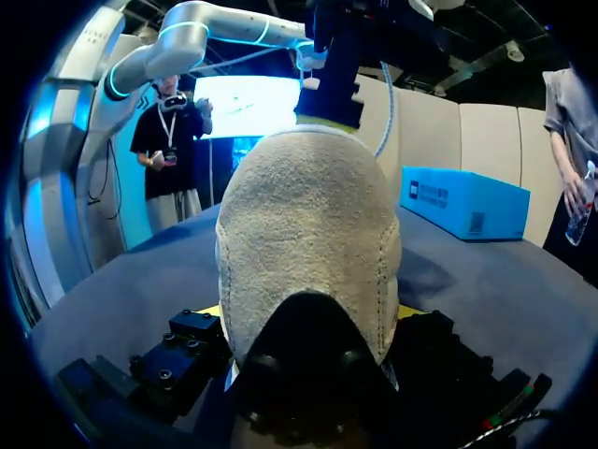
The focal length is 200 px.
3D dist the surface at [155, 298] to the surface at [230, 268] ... 16.3cm
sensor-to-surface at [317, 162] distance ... 6.7cm
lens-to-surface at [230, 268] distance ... 6.7cm
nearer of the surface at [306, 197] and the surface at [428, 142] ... The surface at [306, 197]
